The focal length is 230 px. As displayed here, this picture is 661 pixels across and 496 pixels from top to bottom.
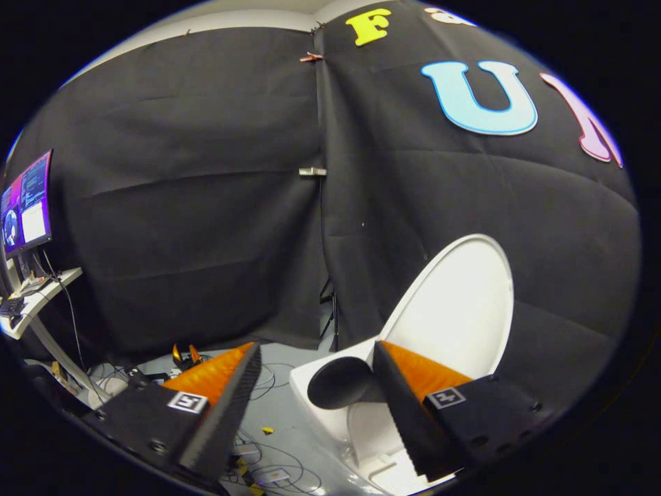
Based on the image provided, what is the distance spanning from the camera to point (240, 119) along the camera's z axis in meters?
0.67

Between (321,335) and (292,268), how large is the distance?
48.0cm

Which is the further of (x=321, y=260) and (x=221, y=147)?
(x=321, y=260)

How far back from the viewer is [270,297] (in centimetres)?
98.5

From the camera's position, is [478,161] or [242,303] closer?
[478,161]

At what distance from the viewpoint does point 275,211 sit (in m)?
0.86

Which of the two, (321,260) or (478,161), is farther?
(321,260)

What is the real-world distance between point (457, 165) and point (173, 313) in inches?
46.05

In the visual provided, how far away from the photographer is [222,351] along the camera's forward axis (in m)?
1.05

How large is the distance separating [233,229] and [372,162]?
60.9cm

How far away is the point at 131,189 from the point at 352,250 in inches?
36.66

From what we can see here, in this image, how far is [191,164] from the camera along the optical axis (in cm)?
62.8

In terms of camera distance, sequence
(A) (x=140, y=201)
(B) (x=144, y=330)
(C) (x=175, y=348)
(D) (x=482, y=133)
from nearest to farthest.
(D) (x=482, y=133)
(A) (x=140, y=201)
(B) (x=144, y=330)
(C) (x=175, y=348)

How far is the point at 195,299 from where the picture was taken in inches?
30.20

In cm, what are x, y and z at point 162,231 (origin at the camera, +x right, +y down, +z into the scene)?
(-59.0, -7.6, 63.5)

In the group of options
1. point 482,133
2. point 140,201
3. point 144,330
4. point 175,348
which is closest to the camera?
point 482,133

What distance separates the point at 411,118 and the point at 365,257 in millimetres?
671

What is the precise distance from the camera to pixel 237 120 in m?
0.67

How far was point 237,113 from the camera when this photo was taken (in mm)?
656

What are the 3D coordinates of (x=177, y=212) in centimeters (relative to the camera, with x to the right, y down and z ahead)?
(-53.1, -15.0, 65.3)

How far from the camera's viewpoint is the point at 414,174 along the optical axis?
671 mm

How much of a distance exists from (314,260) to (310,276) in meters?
0.09

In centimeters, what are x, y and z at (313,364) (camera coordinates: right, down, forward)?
(-2.4, 20.8, 31.0)
